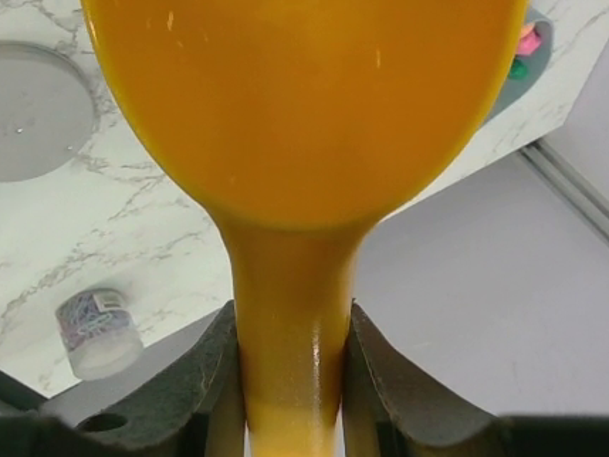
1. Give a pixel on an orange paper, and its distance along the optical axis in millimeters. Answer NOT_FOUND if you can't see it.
NOT_FOUND
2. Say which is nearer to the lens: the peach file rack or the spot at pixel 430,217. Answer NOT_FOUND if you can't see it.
NOT_FOUND
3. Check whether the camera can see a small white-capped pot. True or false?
True
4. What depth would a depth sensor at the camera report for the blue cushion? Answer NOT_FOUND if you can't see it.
NOT_FOUND
